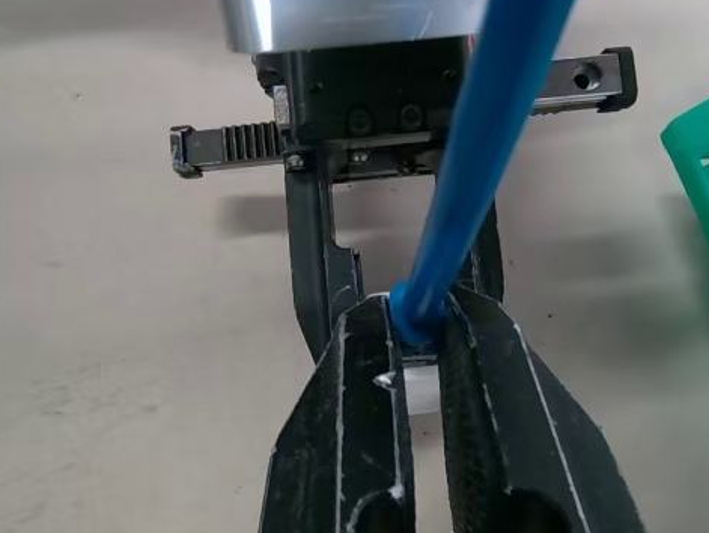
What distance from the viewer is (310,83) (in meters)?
0.117

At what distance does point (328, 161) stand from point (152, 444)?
0.078 m

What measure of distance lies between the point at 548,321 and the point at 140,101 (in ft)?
0.448

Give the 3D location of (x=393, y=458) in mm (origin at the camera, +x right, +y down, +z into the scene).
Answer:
(4, 20, 62)

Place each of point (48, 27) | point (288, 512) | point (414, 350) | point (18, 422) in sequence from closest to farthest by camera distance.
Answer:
point (288, 512)
point (414, 350)
point (18, 422)
point (48, 27)

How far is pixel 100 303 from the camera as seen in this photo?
0.506ft

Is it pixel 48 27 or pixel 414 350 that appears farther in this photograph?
pixel 48 27

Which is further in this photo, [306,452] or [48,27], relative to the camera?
[48,27]

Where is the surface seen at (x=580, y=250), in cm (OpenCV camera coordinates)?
(6.5, -0.5, 16.9)

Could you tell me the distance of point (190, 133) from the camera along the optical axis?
14.3 cm

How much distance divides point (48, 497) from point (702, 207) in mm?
174

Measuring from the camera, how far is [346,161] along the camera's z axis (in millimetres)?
134

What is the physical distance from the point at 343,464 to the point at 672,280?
0.465 ft

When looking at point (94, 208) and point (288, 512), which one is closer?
point (288, 512)

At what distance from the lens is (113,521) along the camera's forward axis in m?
0.133

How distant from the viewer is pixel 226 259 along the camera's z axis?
162mm

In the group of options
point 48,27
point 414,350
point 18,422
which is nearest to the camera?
point 414,350

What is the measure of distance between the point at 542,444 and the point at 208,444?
0.099 m

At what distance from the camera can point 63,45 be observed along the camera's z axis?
0.188m

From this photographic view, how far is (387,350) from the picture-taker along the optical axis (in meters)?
0.076

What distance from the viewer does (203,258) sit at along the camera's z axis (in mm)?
162

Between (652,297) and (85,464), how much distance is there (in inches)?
6.02

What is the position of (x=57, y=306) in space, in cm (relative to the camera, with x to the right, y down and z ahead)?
(-7.6, 1.0, 15.3)
